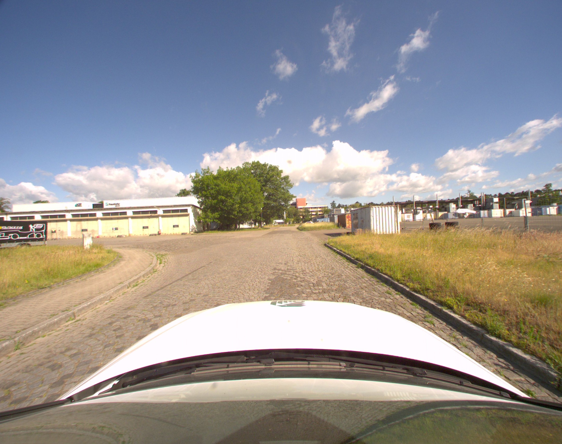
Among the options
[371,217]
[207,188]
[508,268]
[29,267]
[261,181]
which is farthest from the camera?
[261,181]

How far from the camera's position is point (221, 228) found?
4901 cm

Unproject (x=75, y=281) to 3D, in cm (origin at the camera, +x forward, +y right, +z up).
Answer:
(617, -614, -175)

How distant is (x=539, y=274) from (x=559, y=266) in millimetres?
674

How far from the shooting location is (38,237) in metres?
16.6

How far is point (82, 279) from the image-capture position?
6.39 meters

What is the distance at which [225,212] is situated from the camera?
42.3 m

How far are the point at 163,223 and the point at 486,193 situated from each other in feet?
324

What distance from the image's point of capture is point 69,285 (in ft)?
18.8

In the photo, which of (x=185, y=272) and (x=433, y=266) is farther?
(x=185, y=272)

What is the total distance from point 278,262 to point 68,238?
174 ft

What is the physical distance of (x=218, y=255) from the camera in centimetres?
1105

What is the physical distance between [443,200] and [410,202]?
1171 cm

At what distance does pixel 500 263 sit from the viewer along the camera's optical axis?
173 inches

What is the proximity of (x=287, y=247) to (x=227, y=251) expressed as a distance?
11.8ft

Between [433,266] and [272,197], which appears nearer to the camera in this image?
[433,266]

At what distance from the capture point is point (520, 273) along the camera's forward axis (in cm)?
410

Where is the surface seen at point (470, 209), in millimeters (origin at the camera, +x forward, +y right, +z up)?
(71377, 62859, 3590)

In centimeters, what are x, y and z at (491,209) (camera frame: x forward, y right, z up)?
(7100, 6983, 385)

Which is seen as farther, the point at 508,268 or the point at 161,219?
the point at 161,219

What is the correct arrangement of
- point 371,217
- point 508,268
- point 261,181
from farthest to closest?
point 261,181 → point 371,217 → point 508,268

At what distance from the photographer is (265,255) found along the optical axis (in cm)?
1012

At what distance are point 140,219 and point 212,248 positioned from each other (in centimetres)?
3482
